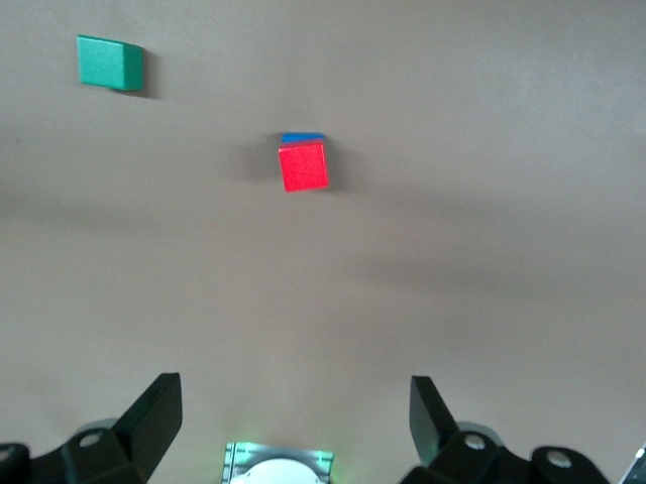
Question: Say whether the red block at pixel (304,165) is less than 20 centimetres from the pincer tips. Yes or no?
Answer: No.

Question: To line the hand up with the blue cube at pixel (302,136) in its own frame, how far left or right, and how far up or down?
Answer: Left 1.4 centimetres; up 15.2 centimetres.

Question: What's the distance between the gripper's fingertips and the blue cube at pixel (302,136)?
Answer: 35.8 centimetres.

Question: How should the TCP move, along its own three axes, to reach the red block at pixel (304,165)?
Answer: Left 1.0 centimetres; up 11.4 centimetres; forward 28.3 centimetres.

